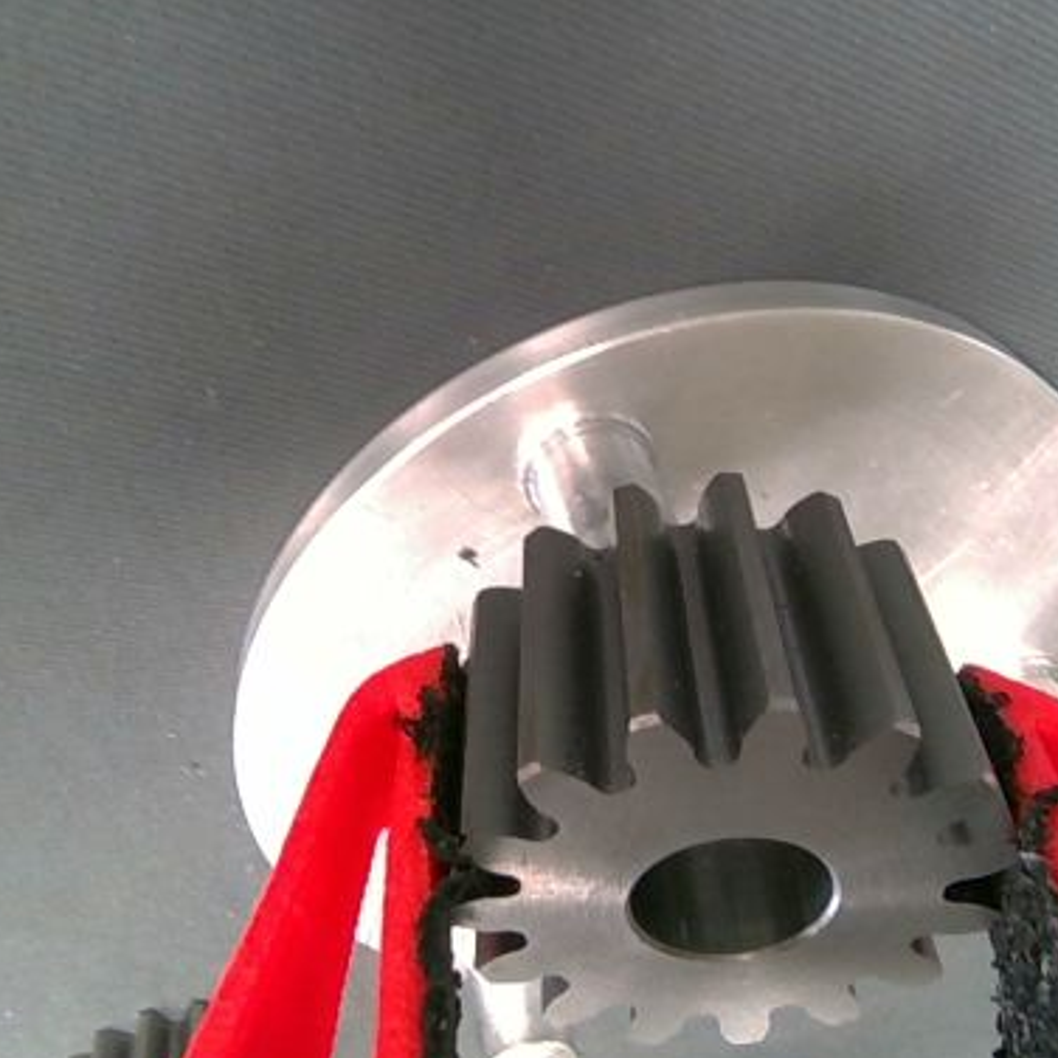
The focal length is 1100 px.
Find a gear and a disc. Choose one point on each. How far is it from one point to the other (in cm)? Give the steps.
Gear: at (733, 794), depth ≈ 7.5 cm
Disc: at (862, 395), depth ≈ 13.3 cm
Gap in the image plane ≈ 3.7 cm
Depth gap = 13.3 - 7.5 = 5.8 cm
Straight-line distance = sqrt(gap in the image plane^2 + depth gap^2) = sqrt(3.7^2 + 5.8^2) = 6.9 cm
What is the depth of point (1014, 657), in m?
0.17
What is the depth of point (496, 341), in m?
0.13
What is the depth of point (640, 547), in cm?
8.5
